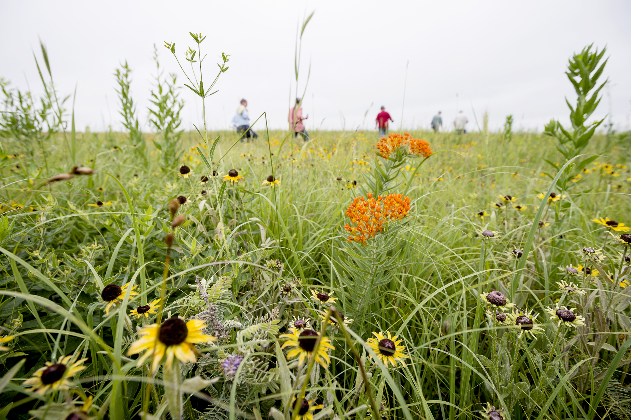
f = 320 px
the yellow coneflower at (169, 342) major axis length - 7.4 centimeters.
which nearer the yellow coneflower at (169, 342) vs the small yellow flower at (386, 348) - The yellow coneflower.
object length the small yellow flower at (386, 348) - 4.9 centimeters.
